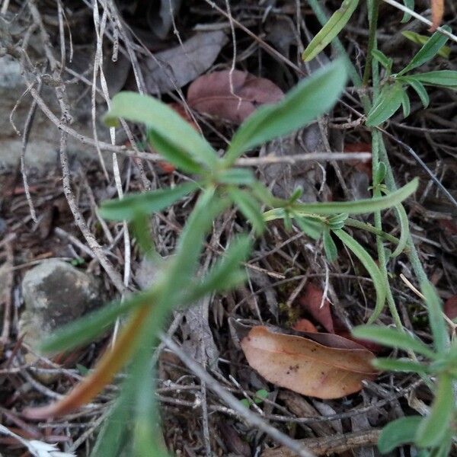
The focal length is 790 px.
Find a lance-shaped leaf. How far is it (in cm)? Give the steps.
Location: (352, 205)
Edges: (265, 217), (414, 191)
Span in the image = sqrt((414 - 265)^2 + (217 - 191)^2) = 151 px
Physical span ≈ 4.5 cm
Depth = focal length * physical span / span in the image = 790 * 4.5 / 151 = 23.5 cm
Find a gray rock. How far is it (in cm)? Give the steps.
Location: (55, 298)
Edges: (19, 330), (84, 273)
Span in the image = sqrt((84 - 19)^2 + (330 - 273)^2) = 86 px
Physical span ≈ 3.8 cm
Depth = focal length * physical span / span in the image = 790 * 3.8 / 86 = 34.9 cm
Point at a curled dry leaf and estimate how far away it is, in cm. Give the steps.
Location: (309, 362)
Edges: (242, 347), (375, 376)
Span in the image = sqrt((375 - 242)^2 + (376 - 347)^2) = 136 px
Physical span ≈ 5.3 cm
Depth = focal length * physical span / span in the image = 790 * 5.3 / 136 = 30.8 cm
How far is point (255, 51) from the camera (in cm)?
38.3
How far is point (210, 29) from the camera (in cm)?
38.5
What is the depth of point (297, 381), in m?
0.308
